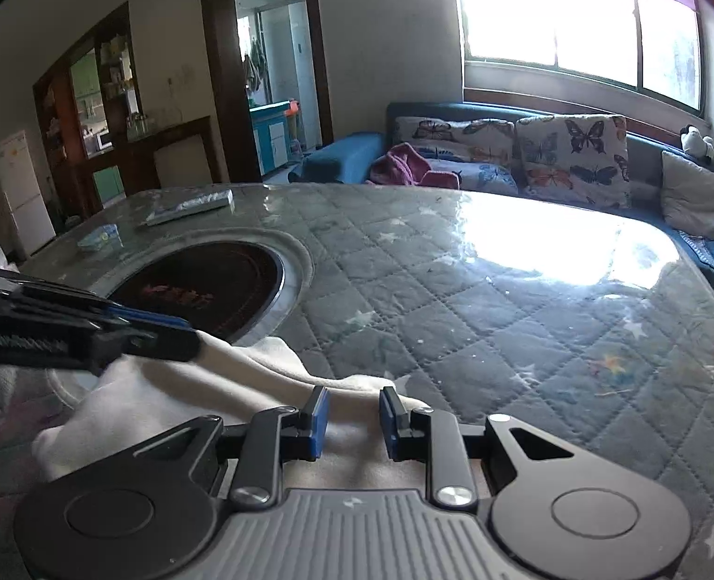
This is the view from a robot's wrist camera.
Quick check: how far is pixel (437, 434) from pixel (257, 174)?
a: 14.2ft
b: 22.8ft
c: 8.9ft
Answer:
c
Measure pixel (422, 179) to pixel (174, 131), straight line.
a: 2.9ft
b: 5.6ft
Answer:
b
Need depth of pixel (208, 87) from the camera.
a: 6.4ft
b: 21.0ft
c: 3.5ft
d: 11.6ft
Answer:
a
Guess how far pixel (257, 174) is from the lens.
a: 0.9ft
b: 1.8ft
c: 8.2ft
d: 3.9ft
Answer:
c
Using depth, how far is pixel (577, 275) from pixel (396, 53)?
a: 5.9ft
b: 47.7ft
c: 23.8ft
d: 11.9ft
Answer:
a
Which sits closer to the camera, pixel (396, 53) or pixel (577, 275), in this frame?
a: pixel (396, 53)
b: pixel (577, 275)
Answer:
b
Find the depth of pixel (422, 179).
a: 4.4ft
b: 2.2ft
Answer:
a
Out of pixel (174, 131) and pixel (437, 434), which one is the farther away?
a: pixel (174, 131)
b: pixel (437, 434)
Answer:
a
